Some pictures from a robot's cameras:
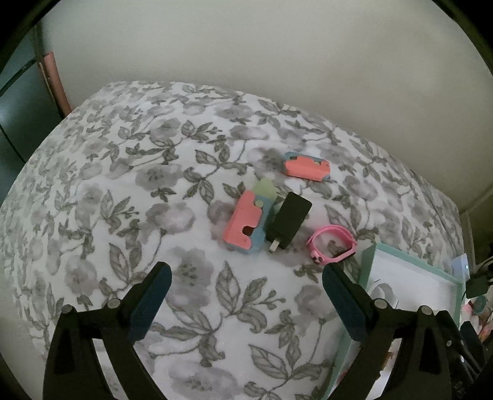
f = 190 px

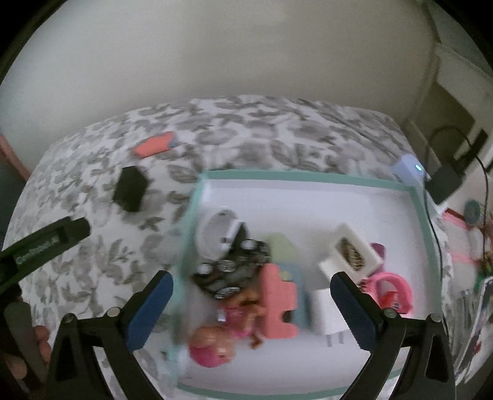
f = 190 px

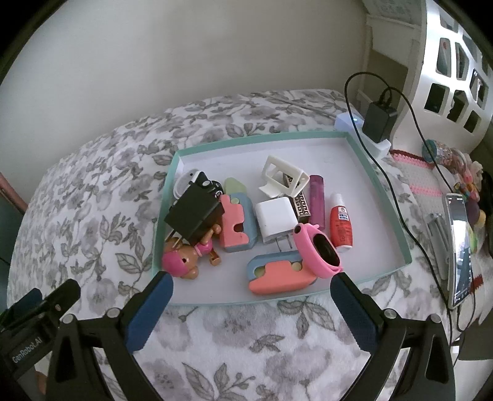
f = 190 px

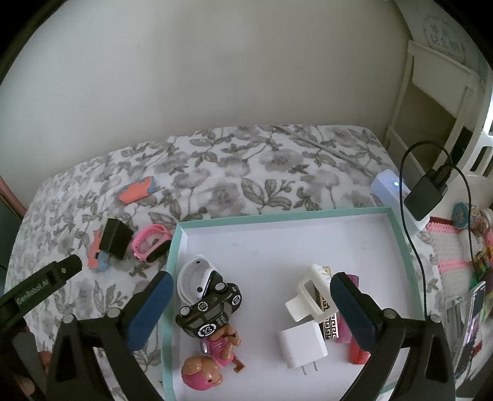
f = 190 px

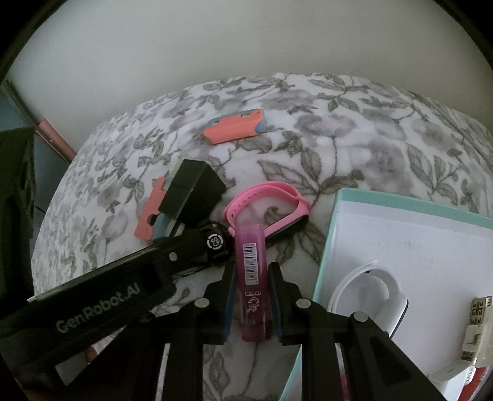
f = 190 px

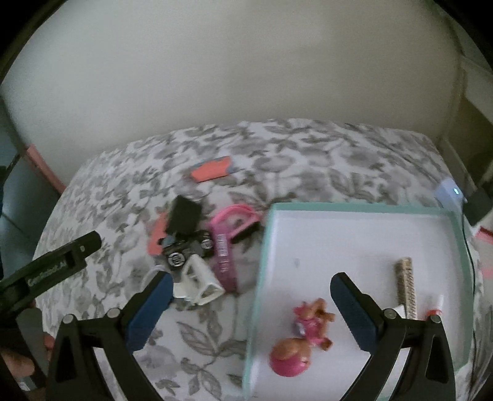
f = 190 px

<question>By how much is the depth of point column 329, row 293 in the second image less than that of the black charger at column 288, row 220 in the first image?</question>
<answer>5.2 centimeters</answer>
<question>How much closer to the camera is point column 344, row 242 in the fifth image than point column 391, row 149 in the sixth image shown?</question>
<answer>15.8 centimeters</answer>
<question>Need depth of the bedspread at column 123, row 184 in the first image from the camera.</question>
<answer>Around 24.6 centimeters</answer>
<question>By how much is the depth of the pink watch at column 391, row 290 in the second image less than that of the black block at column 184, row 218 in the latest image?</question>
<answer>9.6 centimeters</answer>
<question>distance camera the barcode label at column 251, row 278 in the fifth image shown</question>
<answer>Around 11.5 centimeters</answer>
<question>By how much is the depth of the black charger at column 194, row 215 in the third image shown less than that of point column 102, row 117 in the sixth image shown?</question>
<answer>28.8 centimeters</answer>
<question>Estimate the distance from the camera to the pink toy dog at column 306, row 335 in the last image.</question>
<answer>Around 14.5 centimeters</answer>
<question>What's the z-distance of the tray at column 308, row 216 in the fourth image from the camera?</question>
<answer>Around 22.9 centimeters</answer>
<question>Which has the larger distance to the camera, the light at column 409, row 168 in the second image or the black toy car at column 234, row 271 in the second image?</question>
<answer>The light</answer>
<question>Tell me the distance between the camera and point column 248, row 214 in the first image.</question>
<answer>Around 21.6 centimeters</answer>
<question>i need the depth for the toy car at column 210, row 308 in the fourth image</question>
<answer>Around 16.3 centimeters</answer>
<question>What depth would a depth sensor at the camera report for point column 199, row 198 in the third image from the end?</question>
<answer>Around 28.1 centimeters</answer>
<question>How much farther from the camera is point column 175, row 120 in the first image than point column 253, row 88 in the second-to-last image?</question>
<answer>6.4 centimeters</answer>
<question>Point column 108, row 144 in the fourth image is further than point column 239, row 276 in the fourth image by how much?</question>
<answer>Around 21.1 centimeters</answer>
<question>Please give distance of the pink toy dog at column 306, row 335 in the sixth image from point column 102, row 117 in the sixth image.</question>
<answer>Around 82.9 centimeters</answer>
